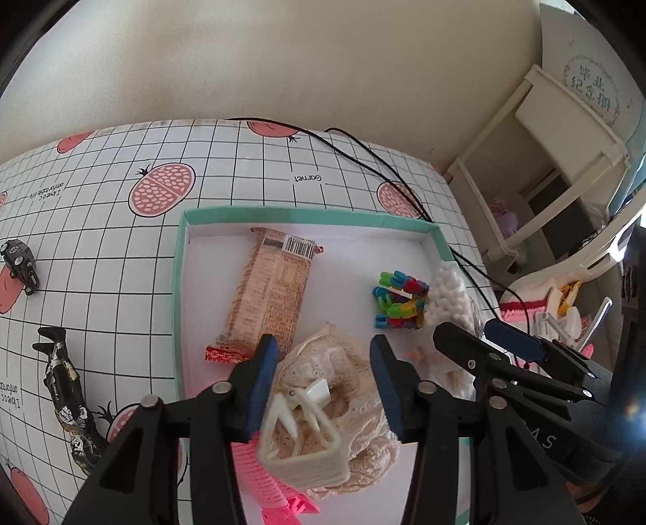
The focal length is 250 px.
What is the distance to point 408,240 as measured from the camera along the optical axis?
238 mm

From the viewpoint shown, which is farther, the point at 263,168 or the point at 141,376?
the point at 263,168

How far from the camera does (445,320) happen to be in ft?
0.478

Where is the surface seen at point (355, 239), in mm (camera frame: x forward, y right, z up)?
(215, 29, 33)

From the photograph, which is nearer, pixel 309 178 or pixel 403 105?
pixel 309 178

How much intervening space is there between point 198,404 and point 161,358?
0.300 ft

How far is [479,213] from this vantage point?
357 millimetres

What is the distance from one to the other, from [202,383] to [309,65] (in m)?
0.374

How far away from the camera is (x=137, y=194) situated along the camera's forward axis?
6.61 inches

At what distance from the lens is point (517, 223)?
0.364m

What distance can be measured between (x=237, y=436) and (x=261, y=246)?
117 millimetres

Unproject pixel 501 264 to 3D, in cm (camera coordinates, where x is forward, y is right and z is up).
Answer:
(33.4, 29.5, 2.1)

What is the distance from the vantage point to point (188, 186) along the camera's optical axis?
0.618 ft

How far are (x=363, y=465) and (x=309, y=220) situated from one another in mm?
173

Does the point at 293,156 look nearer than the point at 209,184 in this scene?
No

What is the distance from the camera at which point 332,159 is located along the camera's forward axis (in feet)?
0.869

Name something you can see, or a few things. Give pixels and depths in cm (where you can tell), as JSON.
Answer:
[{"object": "teal-rimmed tray", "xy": [307, 212], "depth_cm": 18.1}, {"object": "white shelf", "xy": [545, 162]}, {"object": "cream lace cloth", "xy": [343, 372]}, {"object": "snack packet", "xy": [271, 299], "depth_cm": 14.4}, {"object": "pink hair clip", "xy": [275, 485], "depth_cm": 9.7}, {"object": "toy car", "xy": [20, 263]}]

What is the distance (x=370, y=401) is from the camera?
127 mm
